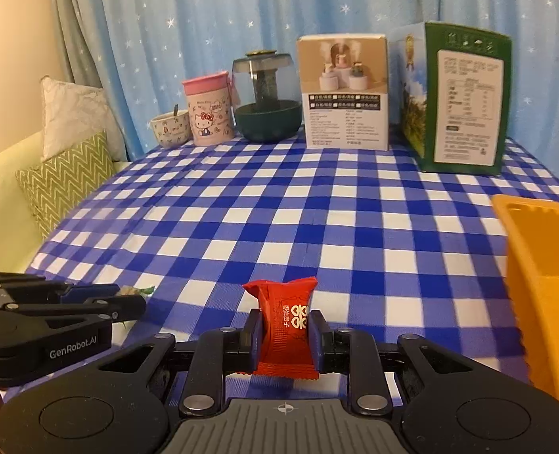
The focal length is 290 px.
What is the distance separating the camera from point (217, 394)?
0.192 feet

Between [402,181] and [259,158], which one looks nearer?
[402,181]

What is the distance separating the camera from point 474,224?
0.259 metres

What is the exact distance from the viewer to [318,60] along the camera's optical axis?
0.387 meters

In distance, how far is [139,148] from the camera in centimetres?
117.8

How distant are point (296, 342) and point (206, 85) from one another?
50.8 cm

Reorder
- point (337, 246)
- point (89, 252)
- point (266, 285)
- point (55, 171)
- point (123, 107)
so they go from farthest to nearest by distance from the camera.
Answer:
1. point (123, 107)
2. point (55, 171)
3. point (89, 252)
4. point (337, 246)
5. point (266, 285)

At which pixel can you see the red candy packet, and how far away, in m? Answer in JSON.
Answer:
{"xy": [286, 324], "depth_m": 0.136}

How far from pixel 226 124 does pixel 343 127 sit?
0.776ft

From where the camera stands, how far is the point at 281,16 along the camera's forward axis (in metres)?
0.617

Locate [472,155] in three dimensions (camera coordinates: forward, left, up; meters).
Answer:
(0.327, -0.255, 0.100)

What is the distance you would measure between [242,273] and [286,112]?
0.336 m

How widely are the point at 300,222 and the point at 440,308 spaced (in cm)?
15.9

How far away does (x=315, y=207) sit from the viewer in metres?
0.315

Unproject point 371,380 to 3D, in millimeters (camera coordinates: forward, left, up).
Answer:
(63, -22, -37)

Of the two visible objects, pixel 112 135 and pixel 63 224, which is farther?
pixel 112 135

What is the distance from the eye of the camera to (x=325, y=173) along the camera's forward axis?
0.383 meters

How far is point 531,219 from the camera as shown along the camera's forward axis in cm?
17.5
